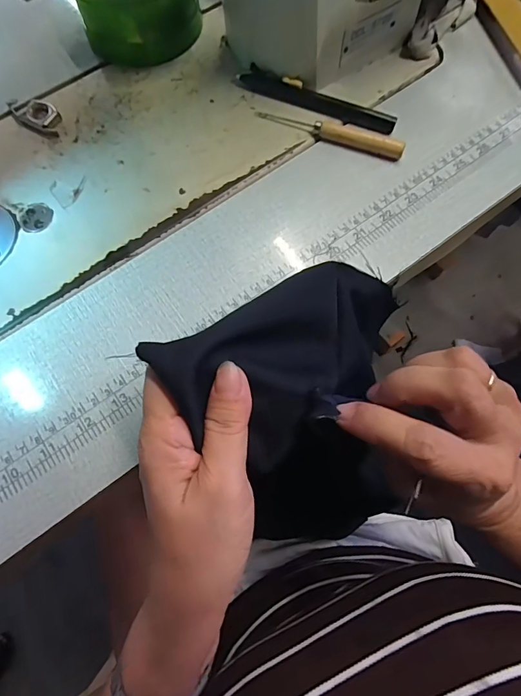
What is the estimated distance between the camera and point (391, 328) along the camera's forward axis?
108.8 centimetres

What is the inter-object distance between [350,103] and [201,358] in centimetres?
27.0

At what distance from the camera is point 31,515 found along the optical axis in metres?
0.239

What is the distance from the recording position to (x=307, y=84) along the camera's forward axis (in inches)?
13.01

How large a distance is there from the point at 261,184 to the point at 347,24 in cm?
13.2

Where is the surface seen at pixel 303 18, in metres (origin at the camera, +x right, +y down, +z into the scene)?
(0.030, -0.231, 0.285)

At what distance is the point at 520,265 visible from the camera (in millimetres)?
1137

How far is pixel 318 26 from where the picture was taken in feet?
0.948

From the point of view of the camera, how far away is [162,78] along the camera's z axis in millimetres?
347

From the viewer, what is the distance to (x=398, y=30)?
1.119ft

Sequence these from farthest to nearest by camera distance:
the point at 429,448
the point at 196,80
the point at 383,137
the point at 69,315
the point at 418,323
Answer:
the point at 418,323, the point at 196,80, the point at 383,137, the point at 69,315, the point at 429,448

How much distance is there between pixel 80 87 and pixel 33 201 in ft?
0.384

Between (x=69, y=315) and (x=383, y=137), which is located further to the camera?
(x=383, y=137)

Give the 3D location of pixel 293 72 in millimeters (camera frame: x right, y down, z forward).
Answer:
(26, -218, 322)

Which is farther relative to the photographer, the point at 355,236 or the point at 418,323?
the point at 418,323

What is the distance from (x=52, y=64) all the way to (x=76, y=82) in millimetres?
35

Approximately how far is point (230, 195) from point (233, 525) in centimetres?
23.6

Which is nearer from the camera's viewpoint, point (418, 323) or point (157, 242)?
point (157, 242)

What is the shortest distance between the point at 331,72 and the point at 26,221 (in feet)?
0.882

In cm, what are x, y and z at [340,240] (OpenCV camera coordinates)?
(5.8, -7.8, 29.5)

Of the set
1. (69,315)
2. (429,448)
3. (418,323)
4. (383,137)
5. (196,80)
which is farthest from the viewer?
(418,323)

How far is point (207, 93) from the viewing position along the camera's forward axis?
339 mm

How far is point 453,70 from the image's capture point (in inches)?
13.64
